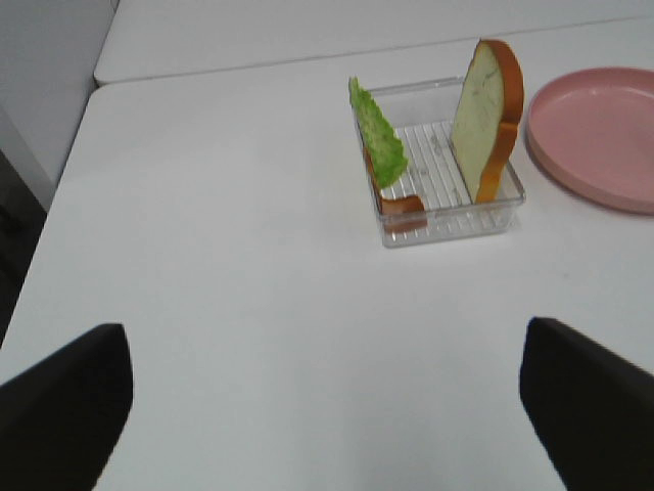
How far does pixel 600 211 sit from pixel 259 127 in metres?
0.386

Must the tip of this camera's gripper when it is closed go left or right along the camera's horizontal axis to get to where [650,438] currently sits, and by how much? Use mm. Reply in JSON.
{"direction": "right", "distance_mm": 50}

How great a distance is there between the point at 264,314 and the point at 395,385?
0.130m

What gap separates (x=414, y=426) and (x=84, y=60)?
630 millimetres

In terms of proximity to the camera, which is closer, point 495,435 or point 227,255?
point 495,435

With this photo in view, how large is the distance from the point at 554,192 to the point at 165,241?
0.399m

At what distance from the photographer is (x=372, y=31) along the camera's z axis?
2.436 ft

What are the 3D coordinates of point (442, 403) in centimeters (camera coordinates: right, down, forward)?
(9.0, 13.8, 38.8)

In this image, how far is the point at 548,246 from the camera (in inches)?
18.73

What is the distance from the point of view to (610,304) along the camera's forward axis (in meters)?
0.432

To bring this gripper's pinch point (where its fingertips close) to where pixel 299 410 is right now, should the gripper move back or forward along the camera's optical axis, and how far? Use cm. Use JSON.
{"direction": "forward", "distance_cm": 27.2}

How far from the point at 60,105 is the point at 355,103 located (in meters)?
0.365

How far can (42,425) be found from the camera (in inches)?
3.36

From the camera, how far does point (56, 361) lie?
9.6cm

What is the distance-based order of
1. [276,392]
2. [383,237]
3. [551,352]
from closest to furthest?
1. [551,352]
2. [276,392]
3. [383,237]

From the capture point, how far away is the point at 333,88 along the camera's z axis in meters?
0.660

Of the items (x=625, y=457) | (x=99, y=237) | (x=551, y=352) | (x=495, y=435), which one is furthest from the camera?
(x=99, y=237)

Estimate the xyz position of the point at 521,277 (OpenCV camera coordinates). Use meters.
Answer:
(0.177, 0.049, 0.456)

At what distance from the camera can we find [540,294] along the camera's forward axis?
44.4cm

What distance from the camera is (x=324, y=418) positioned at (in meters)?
0.387

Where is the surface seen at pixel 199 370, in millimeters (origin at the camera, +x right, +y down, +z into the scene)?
(-104, 122, 420)

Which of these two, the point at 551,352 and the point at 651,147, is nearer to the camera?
the point at 551,352

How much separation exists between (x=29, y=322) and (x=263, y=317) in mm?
215

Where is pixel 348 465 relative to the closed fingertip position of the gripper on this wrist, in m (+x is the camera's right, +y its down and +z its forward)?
(0.017, 0.142, 0.244)

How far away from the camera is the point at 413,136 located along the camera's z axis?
1.928 ft

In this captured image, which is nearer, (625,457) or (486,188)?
(625,457)

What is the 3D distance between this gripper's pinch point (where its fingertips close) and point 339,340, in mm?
315
